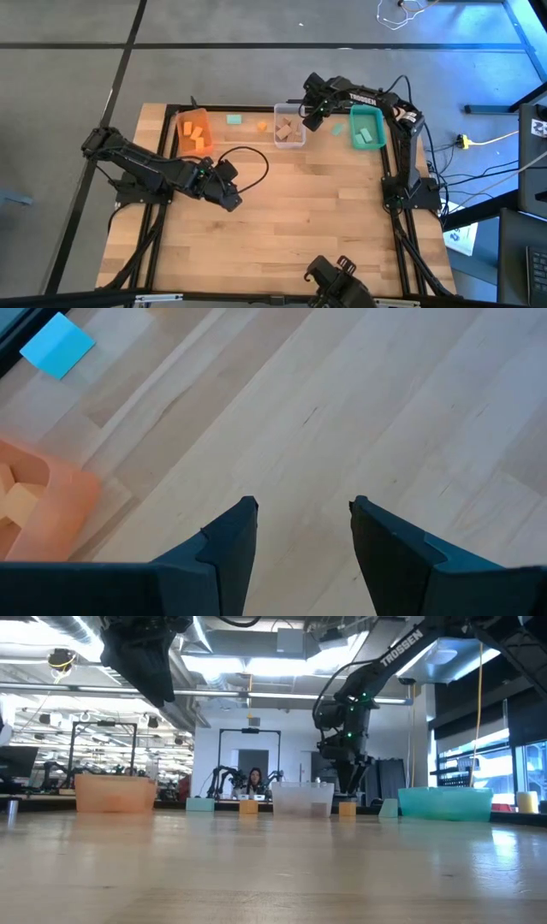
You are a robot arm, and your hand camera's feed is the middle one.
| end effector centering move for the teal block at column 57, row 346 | 9.6 inches left / 3.0 inches up. |
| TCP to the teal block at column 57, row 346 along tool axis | 8.7 inches. |
